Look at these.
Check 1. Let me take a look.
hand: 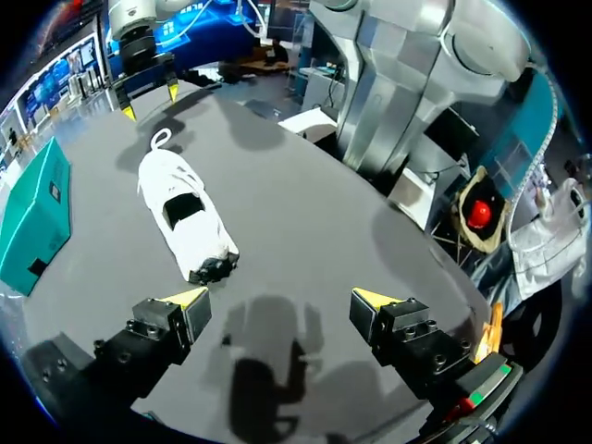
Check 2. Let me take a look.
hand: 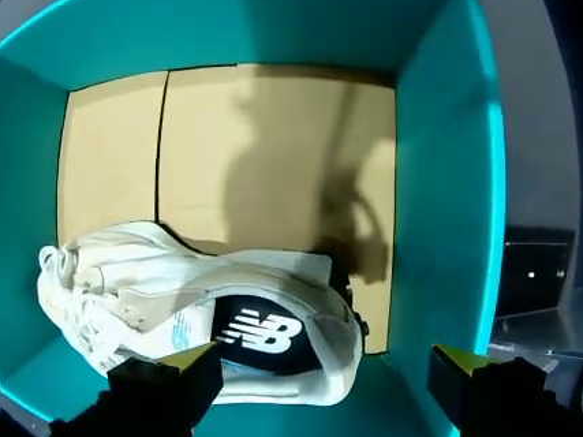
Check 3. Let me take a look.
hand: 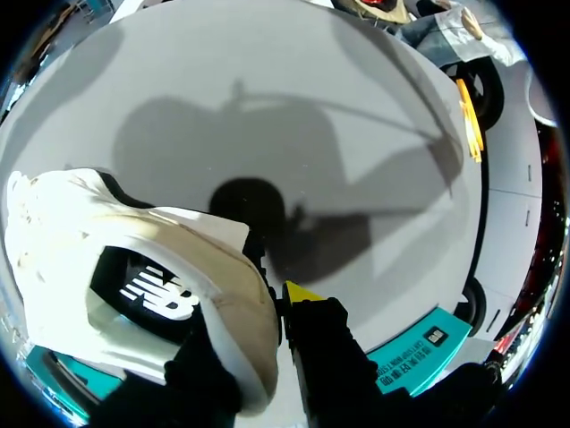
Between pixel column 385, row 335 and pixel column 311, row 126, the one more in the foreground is pixel column 311, row 126.
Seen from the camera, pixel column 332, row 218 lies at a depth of 198 mm.
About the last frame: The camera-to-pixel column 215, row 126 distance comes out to 151 mm.
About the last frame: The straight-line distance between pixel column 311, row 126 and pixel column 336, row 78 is 78 mm.
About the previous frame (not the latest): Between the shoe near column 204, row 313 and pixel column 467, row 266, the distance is 145 mm.
